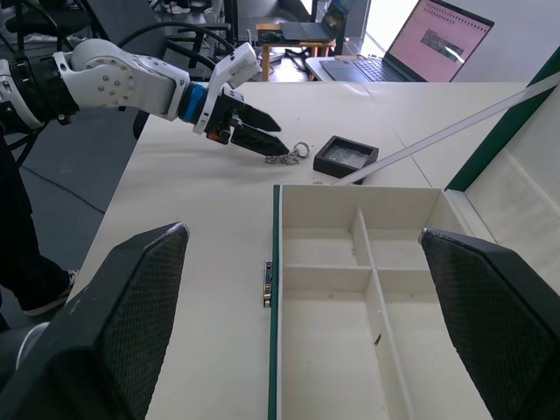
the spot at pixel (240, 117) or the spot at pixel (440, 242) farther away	the spot at pixel (240, 117)
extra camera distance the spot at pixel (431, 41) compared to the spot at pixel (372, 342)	709 mm
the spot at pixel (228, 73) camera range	373 mm
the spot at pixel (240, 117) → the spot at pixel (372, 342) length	290 mm
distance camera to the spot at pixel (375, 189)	340 mm
